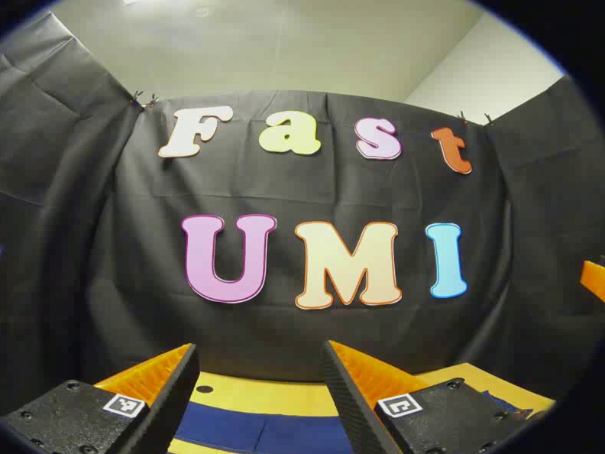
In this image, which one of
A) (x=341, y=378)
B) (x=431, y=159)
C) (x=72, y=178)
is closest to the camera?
(x=341, y=378)

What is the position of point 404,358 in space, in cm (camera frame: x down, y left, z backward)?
(50.6, -38.4, -69.5)

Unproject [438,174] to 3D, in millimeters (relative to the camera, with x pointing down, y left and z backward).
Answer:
(-234, -535, -832)

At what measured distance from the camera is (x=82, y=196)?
0.621m

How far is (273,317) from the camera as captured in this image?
65.5cm

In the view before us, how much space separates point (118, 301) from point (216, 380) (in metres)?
0.464

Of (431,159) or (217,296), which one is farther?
(431,159)

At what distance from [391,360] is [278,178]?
789 millimetres

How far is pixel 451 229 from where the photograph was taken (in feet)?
2.574

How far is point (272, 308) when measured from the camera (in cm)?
65.9

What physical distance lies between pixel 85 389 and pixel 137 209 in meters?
0.821

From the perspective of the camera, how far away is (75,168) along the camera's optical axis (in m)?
0.569

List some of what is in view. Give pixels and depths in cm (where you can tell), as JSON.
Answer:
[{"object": "yellow table", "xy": [263, 394], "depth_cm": 52.4}, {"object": "black cloth wall", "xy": [27, 267]}]

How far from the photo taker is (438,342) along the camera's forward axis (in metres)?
0.721

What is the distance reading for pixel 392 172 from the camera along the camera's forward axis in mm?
802

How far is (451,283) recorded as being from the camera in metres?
0.755

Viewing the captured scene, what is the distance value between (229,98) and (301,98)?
0.961ft
